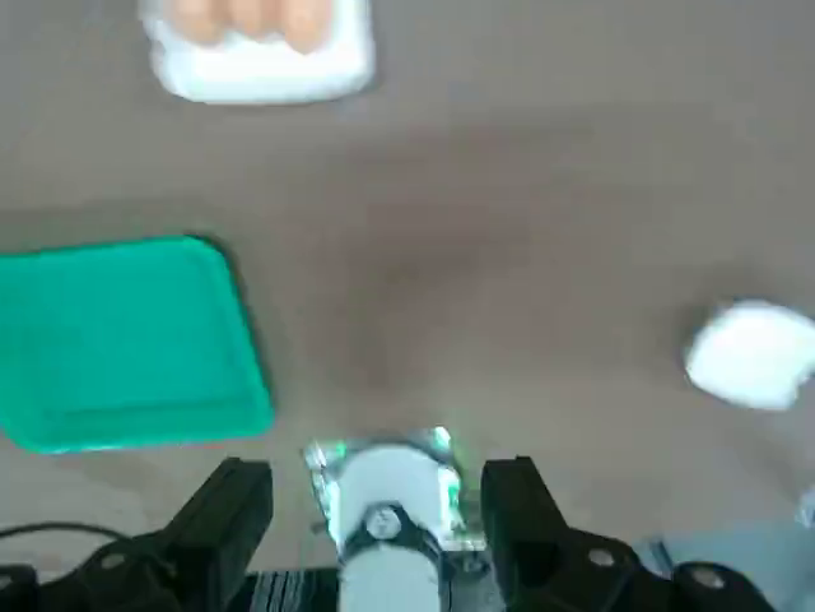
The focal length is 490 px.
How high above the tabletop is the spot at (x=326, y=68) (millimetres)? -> 25
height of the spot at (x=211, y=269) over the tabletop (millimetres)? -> 17
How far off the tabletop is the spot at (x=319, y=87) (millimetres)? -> 32
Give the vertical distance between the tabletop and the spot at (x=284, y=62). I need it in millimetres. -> 18
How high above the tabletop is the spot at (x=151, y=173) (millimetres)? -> 0
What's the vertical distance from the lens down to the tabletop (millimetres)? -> 482
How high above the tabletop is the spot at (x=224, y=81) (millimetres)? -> 25
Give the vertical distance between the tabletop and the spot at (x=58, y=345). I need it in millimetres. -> 0
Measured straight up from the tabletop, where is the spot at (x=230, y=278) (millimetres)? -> 16
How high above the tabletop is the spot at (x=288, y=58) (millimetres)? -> 19
